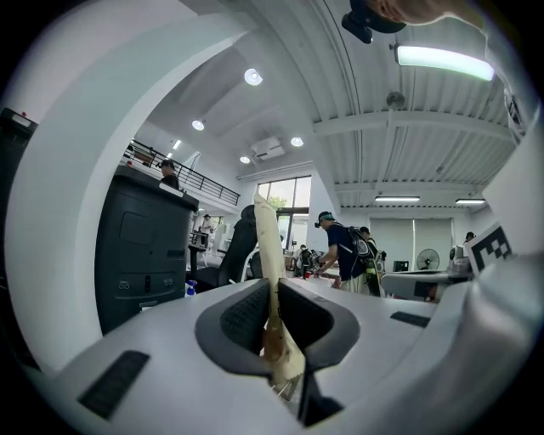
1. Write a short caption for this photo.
Gripper's view of a busy, white-walled workspace
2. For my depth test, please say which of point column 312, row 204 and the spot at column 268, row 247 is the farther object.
point column 312, row 204
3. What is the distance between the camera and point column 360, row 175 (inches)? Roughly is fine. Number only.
91
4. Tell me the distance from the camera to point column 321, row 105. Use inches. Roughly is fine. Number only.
48
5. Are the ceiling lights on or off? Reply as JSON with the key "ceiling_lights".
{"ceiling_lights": "on"}
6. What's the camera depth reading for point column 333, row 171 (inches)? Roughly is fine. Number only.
97
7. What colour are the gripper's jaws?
The gripper's jaws are black.
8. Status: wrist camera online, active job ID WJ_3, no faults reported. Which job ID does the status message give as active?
WJ_3
